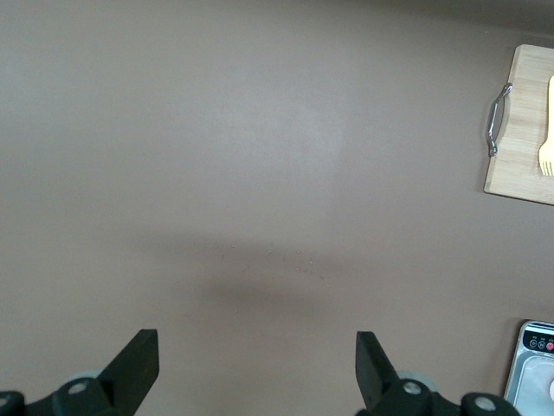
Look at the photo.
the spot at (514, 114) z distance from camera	54.9 cm.
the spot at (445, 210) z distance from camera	56.6 cm.
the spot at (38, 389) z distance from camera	58.6 cm.
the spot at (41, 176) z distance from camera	55.6 cm.
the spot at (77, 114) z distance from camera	54.8 cm.
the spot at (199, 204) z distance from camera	56.2 cm.
